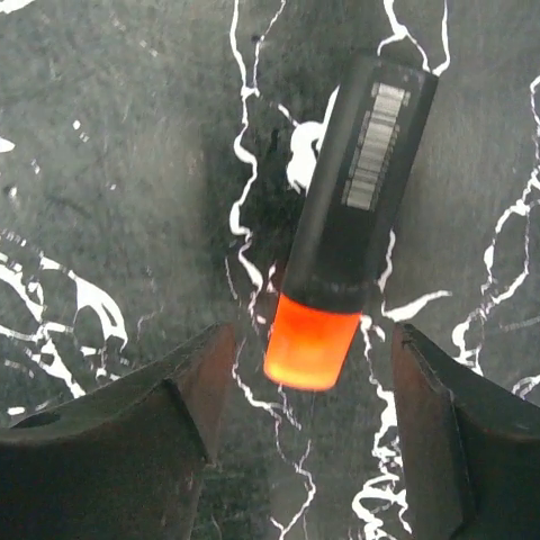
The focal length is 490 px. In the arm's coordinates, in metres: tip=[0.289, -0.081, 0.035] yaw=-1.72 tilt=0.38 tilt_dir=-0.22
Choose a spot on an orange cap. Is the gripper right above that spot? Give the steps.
Orange cap: pixel (312, 332)
Where the gripper would land: (309, 325)
Offset right in the picture ~ 0.000 m
Offset up in the picture ~ -0.003 m
Picture right, in the arm's axes = (cos(yaw), sin(yaw)) = (cos(-1.72), sin(-1.72)) = (-0.149, -0.989)
Picture up, in the arm's axes = (-sin(yaw), cos(yaw)) = (0.989, -0.149)
Move = offset right * picture right + offset up * picture up = 0.000 * (-0.149, -0.989) + (-0.003) * (0.989, -0.149) = (-0.003, 0.000) m
Goal = tip + move = (0.289, -0.081) + (-0.003, 0.000) = (0.286, -0.081) m
Length of the move = sqrt((-0.003)**2 + 0.000**2) = 0.003 m
Lined up (within 0.02 m)? 0.003 < 0.02, so yes
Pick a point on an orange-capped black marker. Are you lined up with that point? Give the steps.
Orange-capped black marker: pixel (385, 95)
Where the gripper would land: (309, 325)
Offset right in the picture ~ 0.020 m
Offset up in the picture ~ 0.068 m
Picture right, in the arm's axes = (cos(yaw), sin(yaw)) = (cos(-1.72), sin(-1.72)) = (-0.149, -0.989)
Picture up, in the arm's axes = (-sin(yaw), cos(yaw)) = (0.989, -0.149)
Move = offset right * picture right + offset up * picture up = 0.020 * (-0.149, -0.989) + 0.068 * (0.989, -0.149) = (0.064, -0.030) m
Goal = tip + move = (0.289, -0.081) + (0.064, -0.030) = (0.353, -0.111) m
Length of the move = sqrt(0.064**2 + (-0.030)**2) = 0.071 m
Lined up (within 0.02 m)? 0.071 >= 0.02, so no
